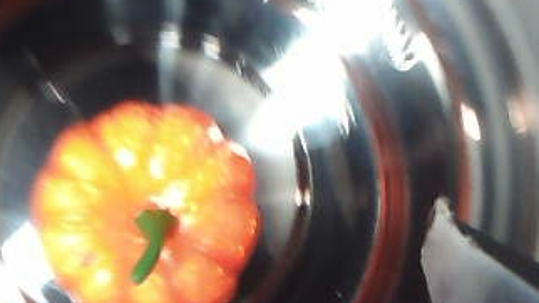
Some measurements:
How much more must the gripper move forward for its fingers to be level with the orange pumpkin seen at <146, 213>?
9.3 cm ahead.
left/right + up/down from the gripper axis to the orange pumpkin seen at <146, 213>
You'd move 0.5 cm to the left and 5.3 cm down.
